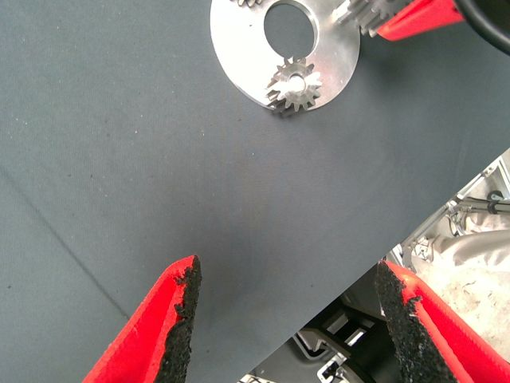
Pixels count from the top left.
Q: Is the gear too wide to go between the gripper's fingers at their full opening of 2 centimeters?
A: yes
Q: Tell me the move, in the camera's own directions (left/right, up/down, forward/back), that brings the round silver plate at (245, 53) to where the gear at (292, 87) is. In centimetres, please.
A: 4 centimeters to the right, 3 centimeters down, 0 centimeters back
